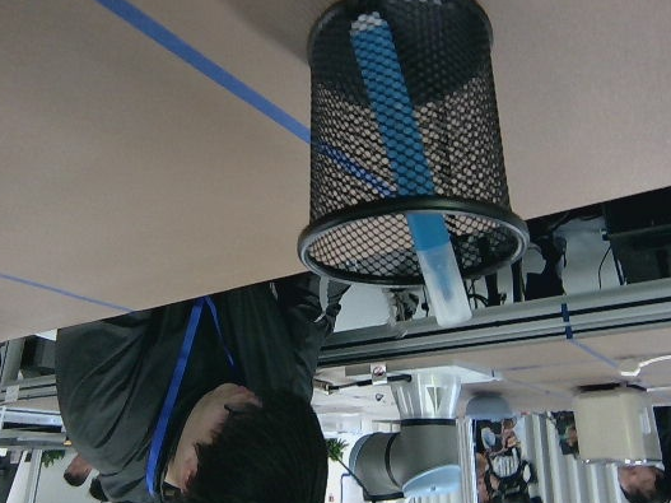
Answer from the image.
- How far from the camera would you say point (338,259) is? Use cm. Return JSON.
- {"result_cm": 26.3}
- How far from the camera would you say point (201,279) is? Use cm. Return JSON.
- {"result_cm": 59.2}
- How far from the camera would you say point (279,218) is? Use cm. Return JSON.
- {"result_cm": 44.7}
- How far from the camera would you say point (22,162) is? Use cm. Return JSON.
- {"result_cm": 36.0}
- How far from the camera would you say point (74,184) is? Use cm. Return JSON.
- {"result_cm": 38.8}
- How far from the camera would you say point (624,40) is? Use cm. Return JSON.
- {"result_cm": 26.0}
